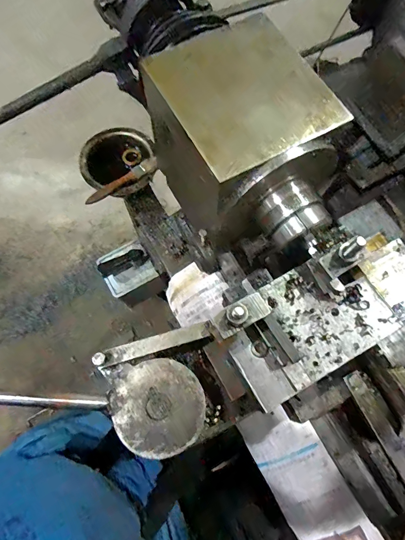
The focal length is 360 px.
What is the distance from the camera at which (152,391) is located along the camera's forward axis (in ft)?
1.273

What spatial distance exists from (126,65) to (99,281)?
3.286 feet

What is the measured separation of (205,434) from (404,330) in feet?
0.890

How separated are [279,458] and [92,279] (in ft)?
3.524

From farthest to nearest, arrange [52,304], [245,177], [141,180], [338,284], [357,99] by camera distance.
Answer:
[52,304], [141,180], [357,99], [338,284], [245,177]

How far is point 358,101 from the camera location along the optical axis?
0.532m

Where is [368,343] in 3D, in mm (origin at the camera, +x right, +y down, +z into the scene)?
(177, 78, 379)

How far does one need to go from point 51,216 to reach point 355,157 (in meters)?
1.259

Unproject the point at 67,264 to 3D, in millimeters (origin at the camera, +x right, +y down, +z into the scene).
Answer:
(-539, -22, 1425)

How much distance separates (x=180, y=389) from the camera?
1.275ft

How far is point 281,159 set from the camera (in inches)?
13.28

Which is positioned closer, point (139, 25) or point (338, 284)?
point (338, 284)

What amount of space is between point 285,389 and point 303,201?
0.193 m

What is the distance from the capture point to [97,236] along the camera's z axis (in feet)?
4.722

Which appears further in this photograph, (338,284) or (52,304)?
(52,304)

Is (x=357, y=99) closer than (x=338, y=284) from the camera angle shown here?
No

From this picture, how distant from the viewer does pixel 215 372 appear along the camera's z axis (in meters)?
0.410

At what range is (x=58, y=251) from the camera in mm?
1426

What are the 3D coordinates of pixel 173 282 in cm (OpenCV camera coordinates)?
(-5.1, 2.2, 61.8)

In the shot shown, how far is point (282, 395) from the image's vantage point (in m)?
0.361

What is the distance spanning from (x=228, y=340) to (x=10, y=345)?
1.139 m

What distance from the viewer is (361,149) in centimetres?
59.0

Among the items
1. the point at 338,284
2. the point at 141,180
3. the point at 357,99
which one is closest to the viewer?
the point at 338,284
